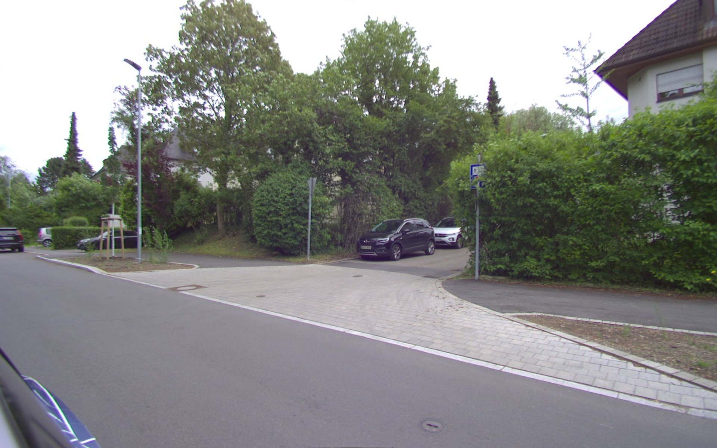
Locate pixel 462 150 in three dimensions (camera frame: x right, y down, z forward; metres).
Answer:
(6.33, -4.04, 21.45)

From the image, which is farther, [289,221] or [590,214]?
[289,221]

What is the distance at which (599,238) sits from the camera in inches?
314

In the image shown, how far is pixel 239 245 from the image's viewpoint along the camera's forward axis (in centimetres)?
1921

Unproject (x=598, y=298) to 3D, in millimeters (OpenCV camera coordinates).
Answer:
(4548, 1374, 6918)

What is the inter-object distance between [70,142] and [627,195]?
210ft

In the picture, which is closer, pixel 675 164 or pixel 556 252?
pixel 675 164

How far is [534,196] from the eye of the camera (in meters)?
8.65

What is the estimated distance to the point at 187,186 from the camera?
2381 cm

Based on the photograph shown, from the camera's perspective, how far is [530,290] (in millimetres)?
7870

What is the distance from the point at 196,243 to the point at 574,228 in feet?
64.4

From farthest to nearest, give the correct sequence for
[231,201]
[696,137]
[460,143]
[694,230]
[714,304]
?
1. [231,201]
2. [460,143]
3. [696,137]
4. [694,230]
5. [714,304]

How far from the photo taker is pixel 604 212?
25.4 feet

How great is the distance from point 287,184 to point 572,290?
422 inches

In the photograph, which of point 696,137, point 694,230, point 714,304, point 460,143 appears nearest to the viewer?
point 714,304

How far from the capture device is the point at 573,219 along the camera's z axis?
8.34 meters

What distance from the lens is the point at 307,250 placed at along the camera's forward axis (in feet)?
50.5

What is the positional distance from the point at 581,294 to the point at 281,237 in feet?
35.0

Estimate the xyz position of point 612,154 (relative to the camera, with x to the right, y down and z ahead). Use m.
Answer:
(5.49, -1.41, 7.88)

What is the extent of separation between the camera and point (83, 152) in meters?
52.8

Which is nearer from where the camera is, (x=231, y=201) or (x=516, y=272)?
(x=516, y=272)

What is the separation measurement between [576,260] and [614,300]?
2788mm

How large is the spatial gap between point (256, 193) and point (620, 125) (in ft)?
47.6
